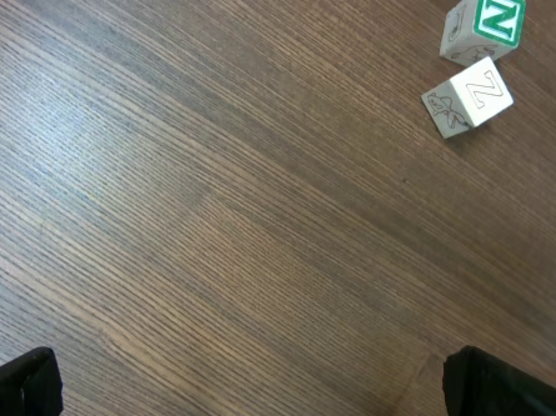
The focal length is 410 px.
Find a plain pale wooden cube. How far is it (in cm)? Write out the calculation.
Pixel: (471, 98)
Edge pixels: (454, 76), (481, 123)
Size in pixels = √((481 − 454)² + (123 − 76)²) = 54 px
Actual size ≈ 3.0 cm
Depth = focal length × actual size / size in pixels = 410 × 3.0 / 54 = 22.8 cm
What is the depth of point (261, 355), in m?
0.23
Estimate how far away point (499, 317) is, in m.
0.26
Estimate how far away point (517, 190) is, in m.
0.26
